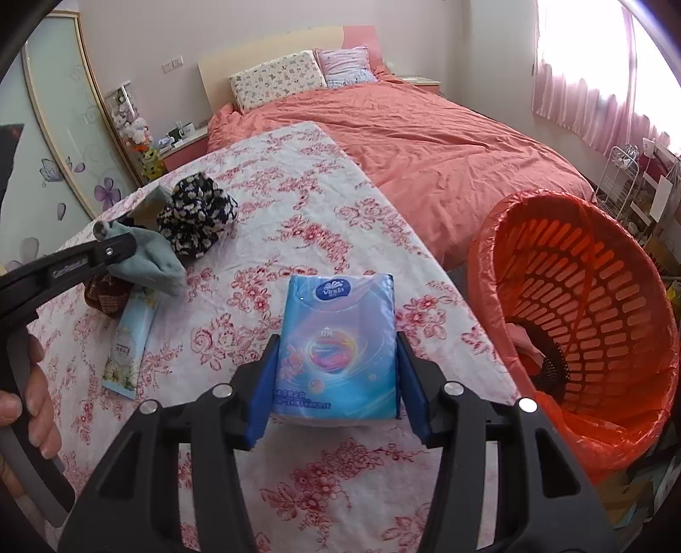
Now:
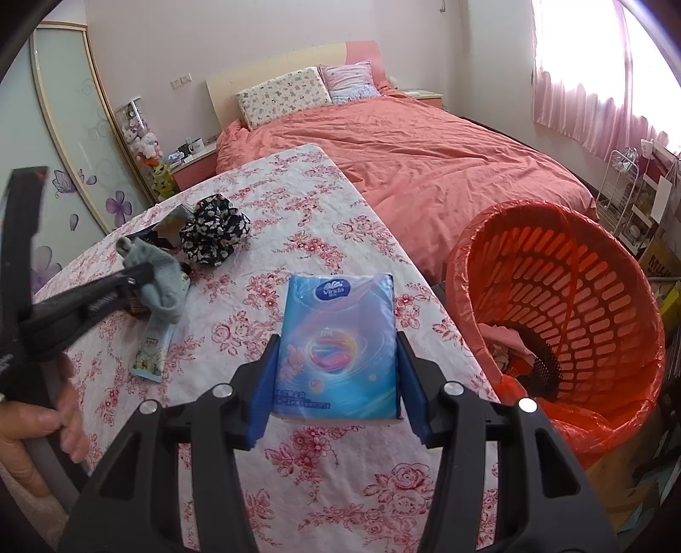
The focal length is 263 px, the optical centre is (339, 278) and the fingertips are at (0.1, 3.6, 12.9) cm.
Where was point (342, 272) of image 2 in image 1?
[348, 267]
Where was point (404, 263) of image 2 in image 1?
[423, 257]
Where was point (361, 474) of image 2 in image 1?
[379, 519]
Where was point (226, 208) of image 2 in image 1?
[209, 189]
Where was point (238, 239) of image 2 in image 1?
[224, 226]
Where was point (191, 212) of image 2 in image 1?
[169, 195]
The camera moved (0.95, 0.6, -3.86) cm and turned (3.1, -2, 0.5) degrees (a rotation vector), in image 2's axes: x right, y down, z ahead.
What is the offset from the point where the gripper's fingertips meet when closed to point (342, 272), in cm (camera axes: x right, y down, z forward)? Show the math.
Match in image 1: (348, 267)
Lens distortion: small
Corrected for the turn = (348, 267) rotated by (-3.1, 2, -0.5) degrees = (357, 281)
Disparity in x = 357 - 342 = 15 px
Pixels from centre = 357 - 339 = 18 px
Depth = (focal length × move right - pixels from centre × move ahead) / disparity = (263 × 0.95 - 18 × (-3.86)) / 15 = (249.85 - (-69.48)) / 15 = 319.33 / 15 = 21.3 cm
Right of the camera = (x - centre x) × depth / focal length = (342 - 339) × 21.3 / 263 = 0.2 cm
Down from the camera = (y - centre y) × depth / focal length = (272 - 278) × 21.3 / 263 = -0.5 cm
From the fingertips = (right, down, depth) - fingertips = (0.2, -0.5, 21.3) - (0.1, 3.6, 12.9) = (0.1, -4.1, 8.4) cm
Between the fingers? no
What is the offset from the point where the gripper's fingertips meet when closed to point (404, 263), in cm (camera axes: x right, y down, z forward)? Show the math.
Match in image 1: (423, 257)
Lens distortion: small
Corrected for the turn = (423, 257) rotated by (-3.1, 2, -0.5) degrees = (433, 270)
Disparity in x = 433 - 404 = 29 px
Pixels from centre = 433 - 339 = 94 px
Depth = (focal length × move right - pixels from centre × move ahead) / disparity = (263 × 0.95 - 94 × (-3.86)) / 29 = (249.85 - (-362.84)) / 29 = 612.69 / 29 = 21.1 cm
Right of the camera = (x - centre x) × depth / focal length = (404 - 339) × 21.1 / 263 = 5.2 cm
Down from the camera = (y - centre y) × depth / focal length = (263 - 278) × 21.1 / 263 = -1.2 cm
From the fingertips = (right, down, depth) - fingertips = (5.2, -1.2, 21.1) - (0.1, 3.6, 12.9) = (5.1, -4.8, 8.2) cm
Between the fingers? no
